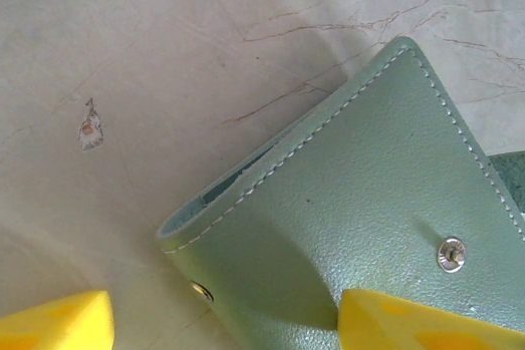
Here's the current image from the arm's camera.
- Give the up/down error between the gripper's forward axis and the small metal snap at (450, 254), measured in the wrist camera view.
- 0.8 cm up
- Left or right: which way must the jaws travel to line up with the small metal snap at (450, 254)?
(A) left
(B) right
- B
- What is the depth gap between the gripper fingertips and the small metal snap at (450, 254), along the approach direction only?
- 1.0 cm
